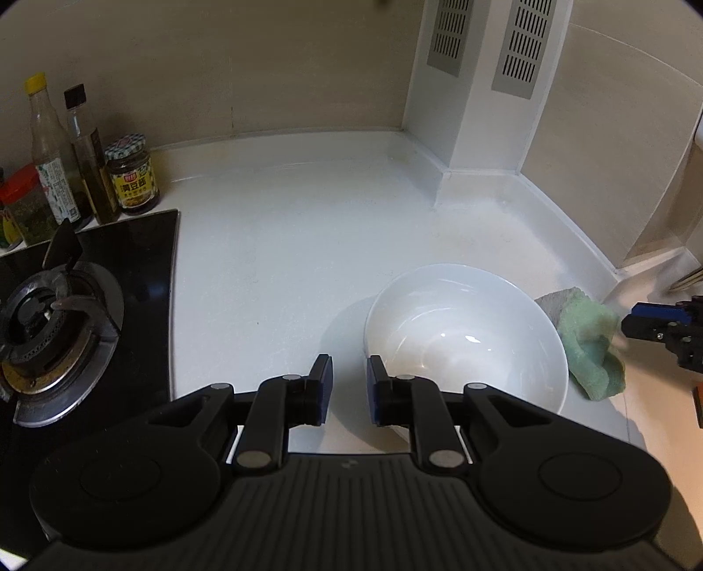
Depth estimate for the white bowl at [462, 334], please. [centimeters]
approx. 29.1cm
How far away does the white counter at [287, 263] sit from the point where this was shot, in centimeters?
approx. 35.9cm
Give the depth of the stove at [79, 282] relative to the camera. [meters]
approx. 0.271m
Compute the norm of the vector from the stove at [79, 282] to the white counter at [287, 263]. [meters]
approx. 0.248m
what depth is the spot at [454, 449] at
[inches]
approx. 2.4in
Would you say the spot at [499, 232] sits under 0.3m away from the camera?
nope
